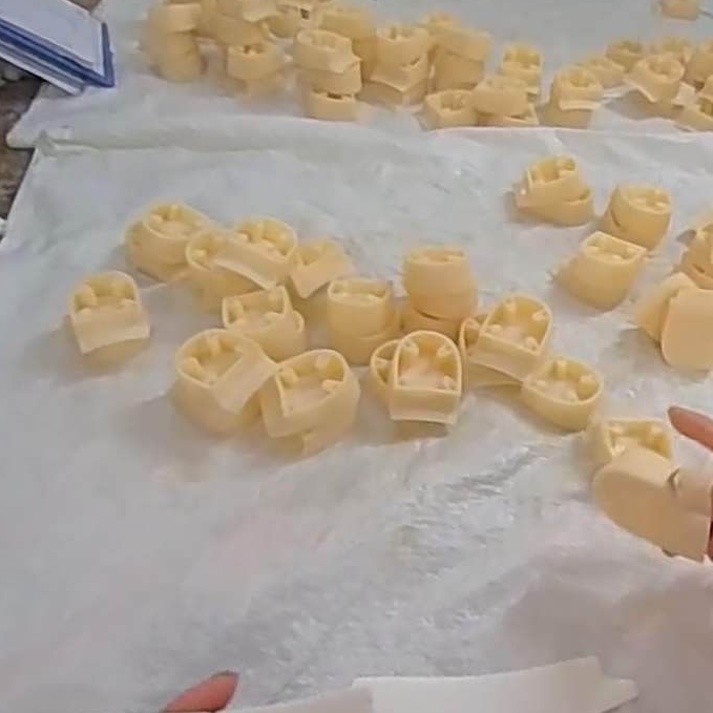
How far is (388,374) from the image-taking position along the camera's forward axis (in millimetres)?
536

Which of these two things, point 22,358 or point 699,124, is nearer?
point 22,358

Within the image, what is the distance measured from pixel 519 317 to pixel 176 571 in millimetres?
280

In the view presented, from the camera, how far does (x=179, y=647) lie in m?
0.406

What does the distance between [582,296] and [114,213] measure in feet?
1.315

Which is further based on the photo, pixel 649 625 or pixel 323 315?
pixel 323 315

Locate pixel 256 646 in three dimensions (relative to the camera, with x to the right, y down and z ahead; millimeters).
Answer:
(-49, 149, 414)

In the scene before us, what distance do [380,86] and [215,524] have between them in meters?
0.556

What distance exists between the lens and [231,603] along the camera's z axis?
42.3 cm

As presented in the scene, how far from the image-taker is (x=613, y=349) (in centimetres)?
56.7

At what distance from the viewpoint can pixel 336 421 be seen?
0.512 meters

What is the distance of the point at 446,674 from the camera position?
410mm

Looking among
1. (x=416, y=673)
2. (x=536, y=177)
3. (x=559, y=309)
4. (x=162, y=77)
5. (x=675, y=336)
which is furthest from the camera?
(x=162, y=77)

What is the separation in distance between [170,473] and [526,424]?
0.757 feet

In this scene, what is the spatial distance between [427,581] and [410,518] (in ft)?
0.126

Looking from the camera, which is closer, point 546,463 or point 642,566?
point 642,566

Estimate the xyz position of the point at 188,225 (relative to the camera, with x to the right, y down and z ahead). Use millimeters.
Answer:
(-131, -106, 645)

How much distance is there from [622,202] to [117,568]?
0.485 meters

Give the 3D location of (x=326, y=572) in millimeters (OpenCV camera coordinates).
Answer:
(-15, 119, 440)

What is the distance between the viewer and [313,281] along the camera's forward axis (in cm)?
59.8

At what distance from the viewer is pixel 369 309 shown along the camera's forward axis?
55.4cm

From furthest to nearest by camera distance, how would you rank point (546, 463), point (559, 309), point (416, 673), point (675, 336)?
point (559, 309) → point (675, 336) → point (546, 463) → point (416, 673)

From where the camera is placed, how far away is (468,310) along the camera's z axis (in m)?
0.573
